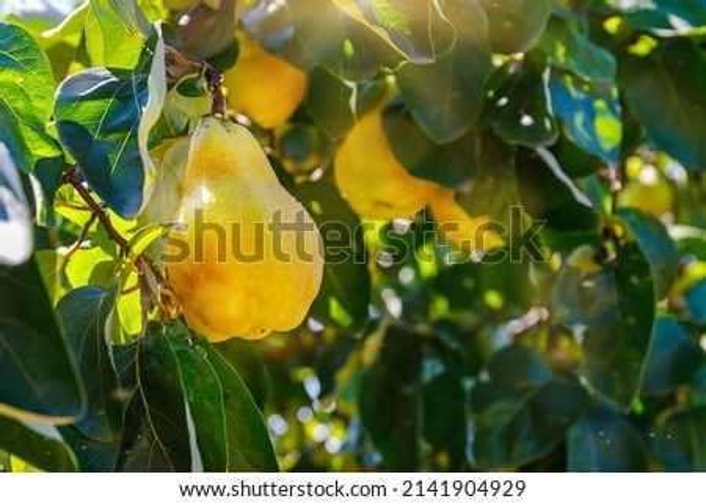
> What gripper opening do I need for the yellow pear at pixel (240,241), in centimeters?
6.9 centimetres
> which is bigger between the green leaf at pixel (115,127) and the pear stem at pixel (215,91)
the green leaf
> From the image, estimate how long the yellow pear at pixel (240,241) really is. Report lengths in centimeters.
10.1 centimetres
> will need to grip the pear stem at pixel (215,91), how wide is it
Report lengths in centimeters.
0.5 centimetres
